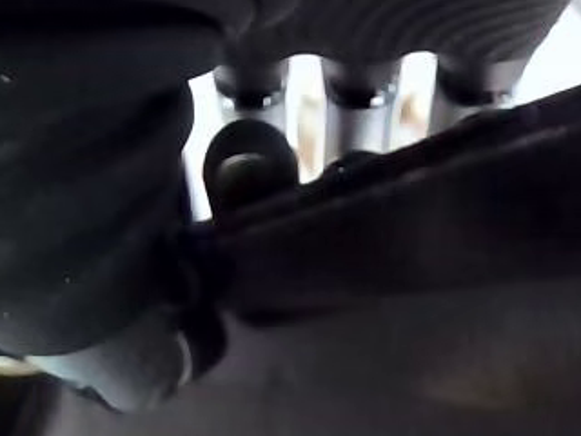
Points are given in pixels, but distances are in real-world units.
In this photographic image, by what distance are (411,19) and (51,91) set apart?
49 millimetres

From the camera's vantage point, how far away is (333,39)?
0.309 feet

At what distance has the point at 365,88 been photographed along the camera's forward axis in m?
0.11

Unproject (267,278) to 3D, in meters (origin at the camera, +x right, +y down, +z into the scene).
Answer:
(-0.003, 0.008, 0.073)

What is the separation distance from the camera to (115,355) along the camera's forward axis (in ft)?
0.23

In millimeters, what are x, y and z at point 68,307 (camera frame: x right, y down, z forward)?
(-25, 10, 61)

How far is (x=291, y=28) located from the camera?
0.307ft

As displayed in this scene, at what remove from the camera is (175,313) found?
7.8cm

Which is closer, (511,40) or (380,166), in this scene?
(380,166)

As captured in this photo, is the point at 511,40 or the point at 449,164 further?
the point at 511,40

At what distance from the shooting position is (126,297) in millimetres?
68

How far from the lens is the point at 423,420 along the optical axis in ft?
0.21

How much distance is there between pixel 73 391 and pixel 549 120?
0.10 m

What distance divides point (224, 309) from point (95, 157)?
4.0 cm

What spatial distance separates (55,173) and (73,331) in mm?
22

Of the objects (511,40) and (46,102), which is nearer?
(46,102)

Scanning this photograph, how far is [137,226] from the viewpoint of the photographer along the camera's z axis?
0.198 ft

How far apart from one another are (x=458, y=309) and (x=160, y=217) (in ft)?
0.11

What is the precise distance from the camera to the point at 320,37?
0.10 metres

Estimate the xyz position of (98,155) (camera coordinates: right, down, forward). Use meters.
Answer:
(-0.018, -0.006, 0.054)
